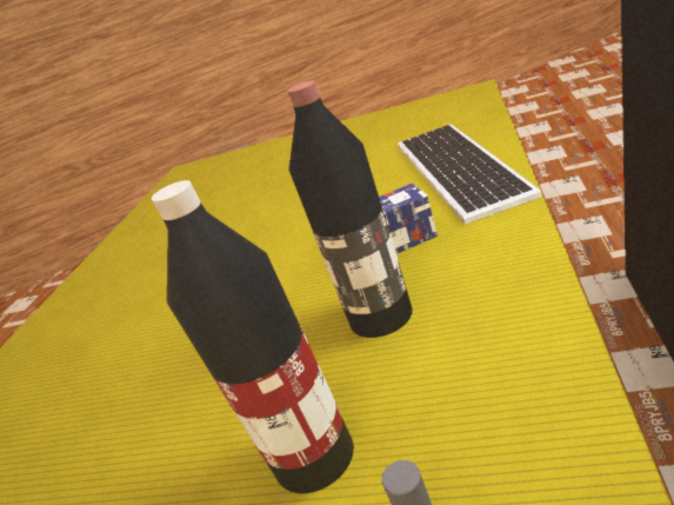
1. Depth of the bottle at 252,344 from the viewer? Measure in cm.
About 41.2 cm
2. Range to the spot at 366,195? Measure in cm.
About 58.9 cm
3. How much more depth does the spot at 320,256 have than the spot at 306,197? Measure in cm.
About 31.7 cm
